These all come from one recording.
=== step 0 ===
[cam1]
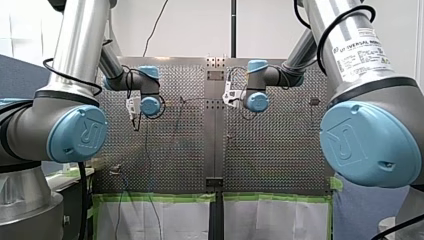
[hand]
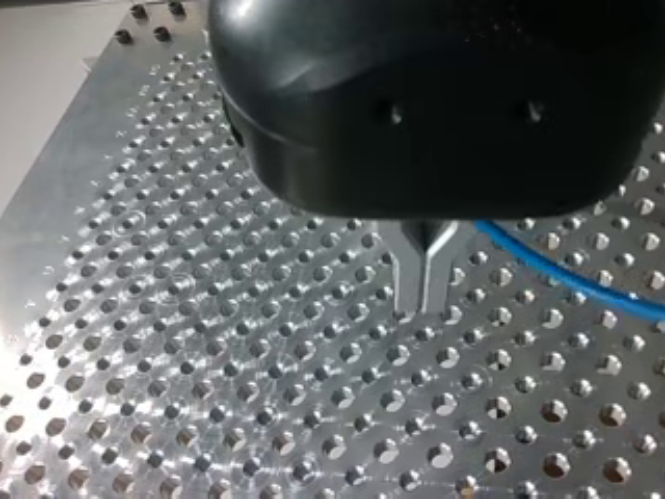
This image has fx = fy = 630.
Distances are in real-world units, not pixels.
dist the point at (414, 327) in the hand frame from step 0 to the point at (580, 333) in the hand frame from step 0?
67 mm.
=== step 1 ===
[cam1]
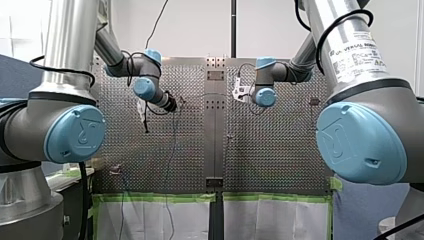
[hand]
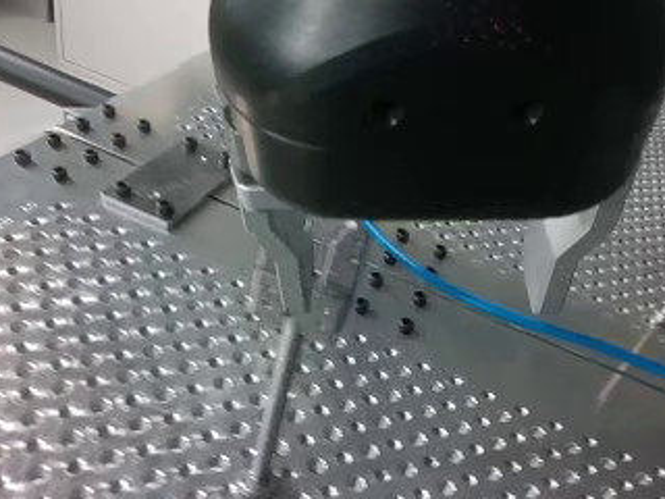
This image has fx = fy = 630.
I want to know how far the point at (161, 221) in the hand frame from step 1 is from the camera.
406 mm.
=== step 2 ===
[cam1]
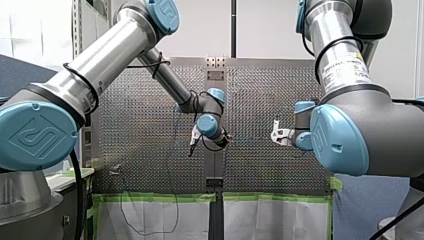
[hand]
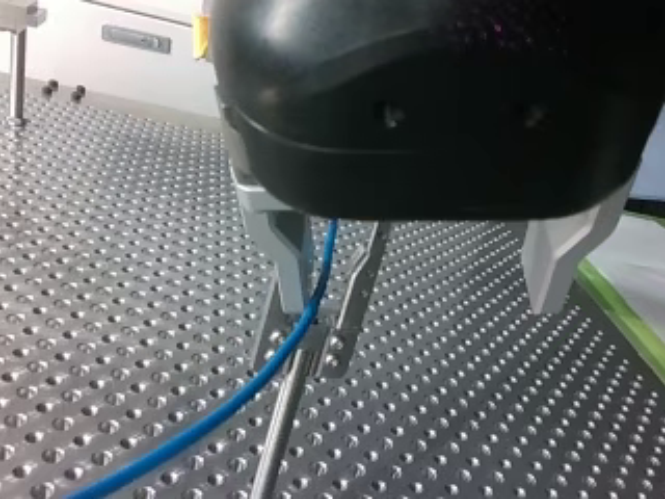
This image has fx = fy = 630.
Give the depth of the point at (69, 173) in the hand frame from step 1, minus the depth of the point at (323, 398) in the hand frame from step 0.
179 mm.
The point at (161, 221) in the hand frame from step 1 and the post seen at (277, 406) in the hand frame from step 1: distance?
197 mm.
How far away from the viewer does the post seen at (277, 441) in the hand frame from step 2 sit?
217 mm.
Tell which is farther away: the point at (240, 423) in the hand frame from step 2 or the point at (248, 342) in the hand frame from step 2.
The point at (248, 342) in the hand frame from step 2.
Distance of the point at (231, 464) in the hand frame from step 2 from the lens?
305 mm.
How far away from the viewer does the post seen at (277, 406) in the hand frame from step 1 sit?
248 mm.
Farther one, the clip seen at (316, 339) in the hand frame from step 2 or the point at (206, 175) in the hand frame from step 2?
The point at (206, 175) in the hand frame from step 2.
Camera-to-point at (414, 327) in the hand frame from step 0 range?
263 mm.
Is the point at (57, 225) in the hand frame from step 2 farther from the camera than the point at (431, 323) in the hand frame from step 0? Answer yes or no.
Yes.
